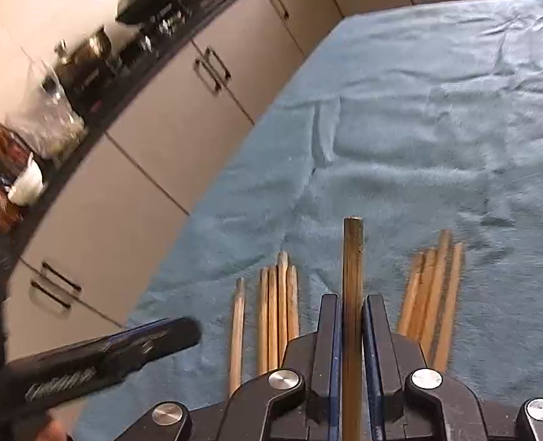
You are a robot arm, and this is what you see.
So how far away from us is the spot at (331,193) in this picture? 12.6 inches
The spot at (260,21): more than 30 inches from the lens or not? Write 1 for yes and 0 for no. 1
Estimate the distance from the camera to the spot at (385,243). 10.2 inches
